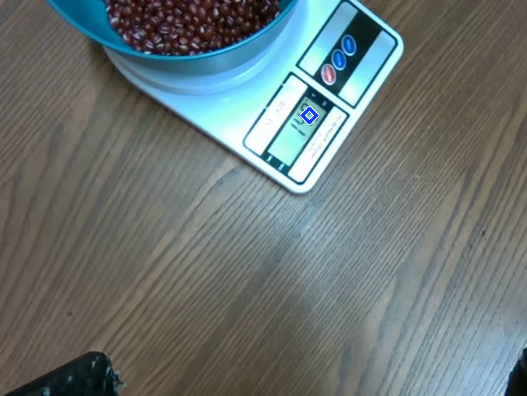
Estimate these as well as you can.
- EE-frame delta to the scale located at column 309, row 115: left by 0.01 m, then up by 0.01 m, then forward by 0.25 m
